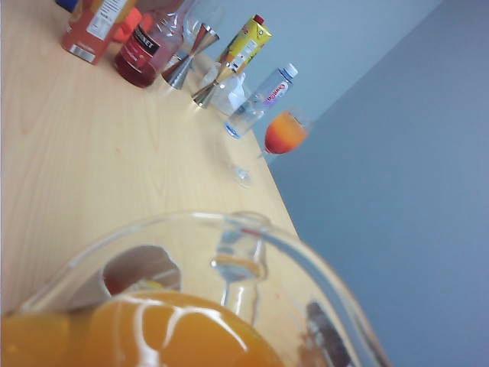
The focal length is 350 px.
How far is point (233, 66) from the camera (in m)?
1.084
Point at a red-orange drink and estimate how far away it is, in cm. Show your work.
Pixel: (284, 132)
Edges: (267, 151), (297, 120)
Size in the image = sqrt((297 - 267)^2 + (151 - 120)^2) = 43 px
True size ≈ 9.1 cm
Distance from the camera = focal length * true size / size in the image = 350 * 9.1 / 43 = 74.1 cm
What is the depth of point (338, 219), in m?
2.046
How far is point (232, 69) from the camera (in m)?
0.899
